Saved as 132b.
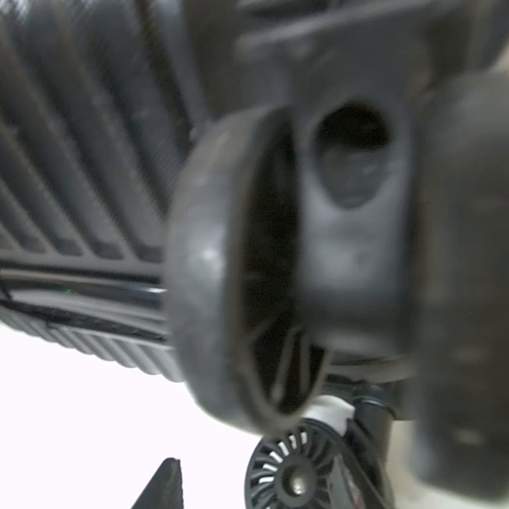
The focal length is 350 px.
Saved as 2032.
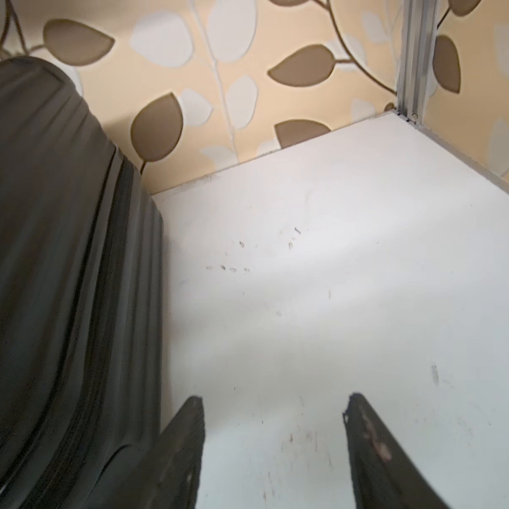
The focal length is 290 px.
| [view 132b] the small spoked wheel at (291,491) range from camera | 6.3 in. |
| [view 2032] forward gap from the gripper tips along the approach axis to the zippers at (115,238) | 6.8 in. |
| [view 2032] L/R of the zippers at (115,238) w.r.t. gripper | Left. |
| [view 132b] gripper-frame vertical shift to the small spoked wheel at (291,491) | 2.5 in down. |
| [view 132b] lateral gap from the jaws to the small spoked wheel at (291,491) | 0.6 in right. |
